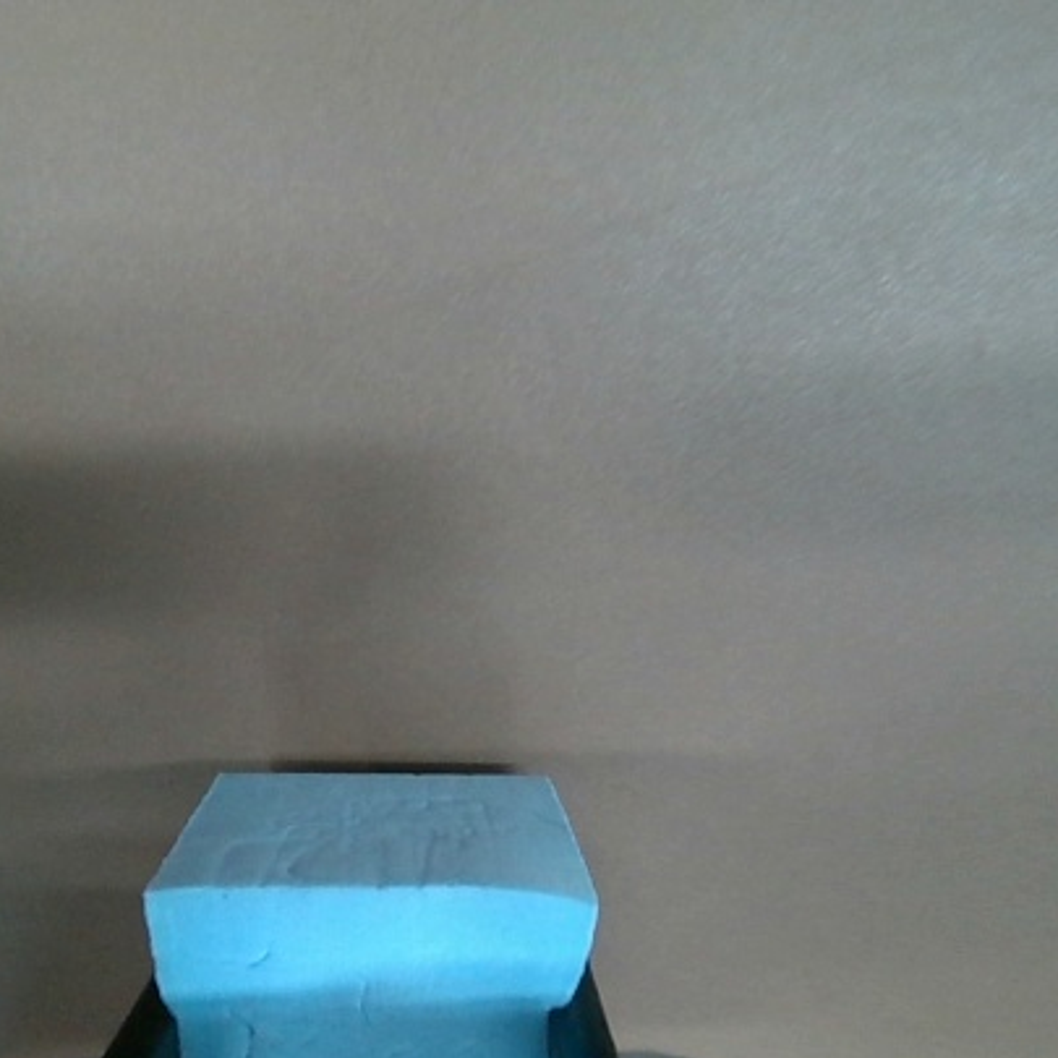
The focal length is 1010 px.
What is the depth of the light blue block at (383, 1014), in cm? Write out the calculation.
Real size ≈ 5.0 cm
Edge pixels: (176, 1014), (544, 1014)
Apparent size = 544 - 176 = 368 px
Depth = focal length * real size / apparent size = 1010 * 5.0 / 368 = 13.7 cm
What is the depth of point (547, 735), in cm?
19.9
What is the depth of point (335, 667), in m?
0.196
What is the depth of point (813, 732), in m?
0.199
